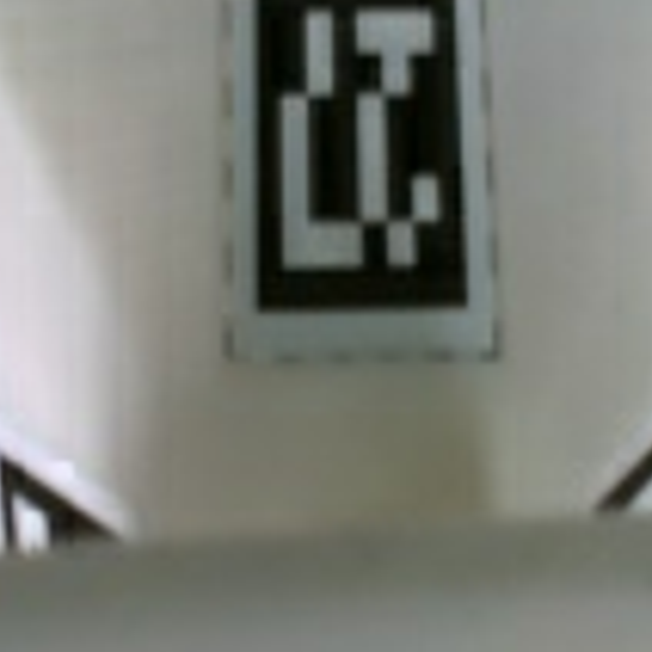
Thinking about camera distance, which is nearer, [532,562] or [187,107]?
[532,562]

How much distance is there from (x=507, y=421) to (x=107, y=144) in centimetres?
4.0

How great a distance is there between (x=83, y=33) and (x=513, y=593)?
58mm

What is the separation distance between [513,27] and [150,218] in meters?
0.04

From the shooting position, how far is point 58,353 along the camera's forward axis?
9.3cm

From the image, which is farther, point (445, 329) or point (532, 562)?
point (445, 329)

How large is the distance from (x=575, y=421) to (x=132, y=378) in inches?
1.70

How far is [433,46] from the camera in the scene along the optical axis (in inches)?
3.69

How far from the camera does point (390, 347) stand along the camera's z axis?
9.0 cm

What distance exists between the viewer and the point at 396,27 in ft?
0.31

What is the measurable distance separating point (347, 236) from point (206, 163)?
0.01 m

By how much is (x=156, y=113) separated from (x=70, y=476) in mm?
21

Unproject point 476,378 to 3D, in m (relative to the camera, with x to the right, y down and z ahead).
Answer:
(0.014, 0.003, 0.092)

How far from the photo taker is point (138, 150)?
0.09m

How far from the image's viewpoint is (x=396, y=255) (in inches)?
3.60

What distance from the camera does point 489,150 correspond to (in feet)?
0.31

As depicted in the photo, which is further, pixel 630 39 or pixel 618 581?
pixel 630 39

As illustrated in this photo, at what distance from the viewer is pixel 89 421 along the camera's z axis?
92 millimetres

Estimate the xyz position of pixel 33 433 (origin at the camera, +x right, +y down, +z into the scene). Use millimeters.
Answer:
(-29, 6, 95)

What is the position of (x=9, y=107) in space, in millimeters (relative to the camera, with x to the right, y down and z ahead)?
(-29, -11, 91)

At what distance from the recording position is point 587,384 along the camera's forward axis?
96mm
